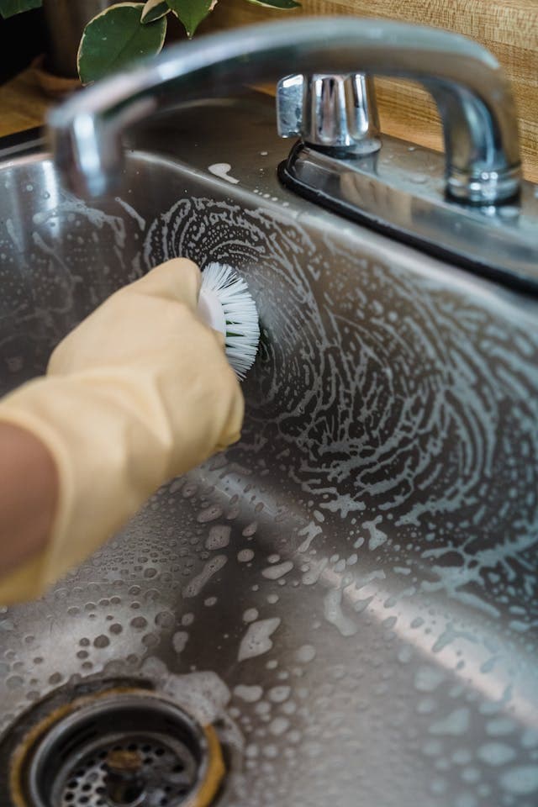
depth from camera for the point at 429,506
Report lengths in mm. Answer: 750 mm
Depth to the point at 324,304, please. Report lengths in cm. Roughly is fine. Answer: 77 cm
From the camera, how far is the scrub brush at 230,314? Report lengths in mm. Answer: 796 mm
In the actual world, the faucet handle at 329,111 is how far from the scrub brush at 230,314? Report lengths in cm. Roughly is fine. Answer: 12 cm
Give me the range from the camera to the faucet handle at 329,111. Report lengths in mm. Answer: 767 mm
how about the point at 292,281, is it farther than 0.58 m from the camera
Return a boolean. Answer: True
